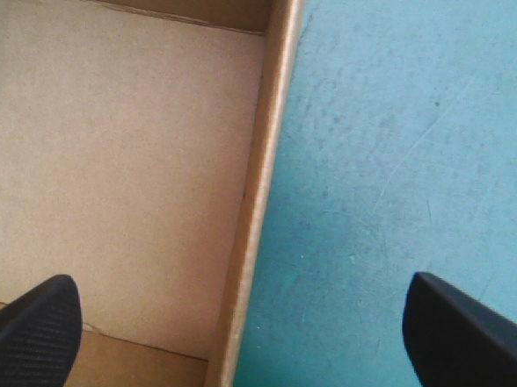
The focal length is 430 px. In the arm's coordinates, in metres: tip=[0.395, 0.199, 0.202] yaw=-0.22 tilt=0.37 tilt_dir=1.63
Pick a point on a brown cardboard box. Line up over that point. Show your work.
Brown cardboard box: pixel (107, 164)
Where the gripper would land: (242, 294)
Gap right in the image ≈ -0.085 m
Gap up in the image ≈ 0.044 m
Image right, in the arm's axes = (cos(yaw), sin(yaw)) = (cos(-0.22), sin(-0.22)) = (0.976, -0.218)
Image up, in the arm's axes = (-sin(yaw), cos(yaw)) = (0.218, 0.976)
Move = gap right × image right + gap up × image up = -0.085 × (0.976, -0.218) + 0.044 × (0.218, 0.976) = (-0.073, 0.061) m
Target = tip + move = (0.395, 0.199) + (-0.073, 0.061) = (0.322, 0.260) m
Distance to move = √((-0.073)² + 0.061²) = 0.095 m
Lined up before moving (within 0.02 m)? 0.095 ≥ 0.02, so no
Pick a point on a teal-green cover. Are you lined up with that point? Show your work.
Teal-green cover: pixel (395, 182)
Where the gripper would land: (242, 294)
Gap right in the image ≈ 0.072 m
Gap up in the image ≈ 0.037 m
Image right, in the arm's axes = (cos(yaw), sin(yaw)) = (cos(-0.22), sin(-0.22)) = (0.976, -0.218)
Image up, in the arm's axes = (-sin(yaw), cos(yaw)) = (0.218, 0.976)
Move = gap right × image right + gap up × image up = 0.072 × (0.976, -0.218) + 0.037 × (0.218, 0.976) = (0.078, 0.020) m
Target = tip + move = (0.395, 0.199) + (0.078, 0.020) = (0.473, 0.219) m
Distance to move = √(0.078² + 0.020²) = 0.081 m
Lined up (within 0.02 m)? 0.081 ≥ 0.02, so no
